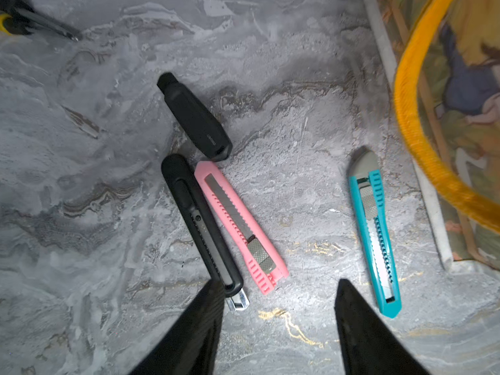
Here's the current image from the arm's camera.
1. How far do the fingertips need to slide left or right to match up with the teal plastic art knife at [366, 191] (millimetres)? No need to be exact. Digits only. Count left as positive.
-86
2. How far should the end effector advance along its axis to be level with the teal plastic art knife at [366, 191] (millimetres)? No need to be exact. Digits only.
124
